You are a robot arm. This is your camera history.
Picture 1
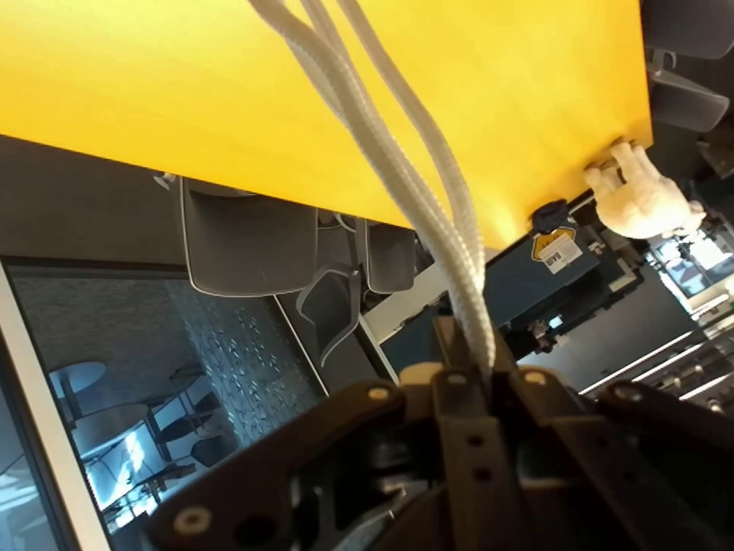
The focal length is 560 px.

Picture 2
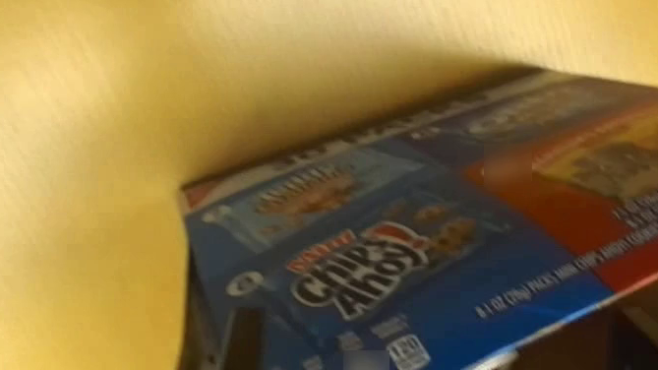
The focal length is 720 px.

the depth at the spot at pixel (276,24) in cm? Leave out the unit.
40
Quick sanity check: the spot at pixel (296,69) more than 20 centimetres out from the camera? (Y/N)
Y
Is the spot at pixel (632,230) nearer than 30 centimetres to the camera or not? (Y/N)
Y
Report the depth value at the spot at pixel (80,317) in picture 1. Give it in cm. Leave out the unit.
325
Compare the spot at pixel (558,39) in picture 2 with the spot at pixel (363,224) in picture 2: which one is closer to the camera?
spot at pixel (363,224) in picture 2
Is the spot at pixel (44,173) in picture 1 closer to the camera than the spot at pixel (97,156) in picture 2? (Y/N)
N
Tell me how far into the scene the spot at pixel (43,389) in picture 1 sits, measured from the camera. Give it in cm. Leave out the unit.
229
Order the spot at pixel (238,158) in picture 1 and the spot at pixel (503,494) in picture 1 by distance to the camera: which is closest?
spot at pixel (503,494) in picture 1
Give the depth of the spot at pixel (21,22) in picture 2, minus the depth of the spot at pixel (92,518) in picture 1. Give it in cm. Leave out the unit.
-172
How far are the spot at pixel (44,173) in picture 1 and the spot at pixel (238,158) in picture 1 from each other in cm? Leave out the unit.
153
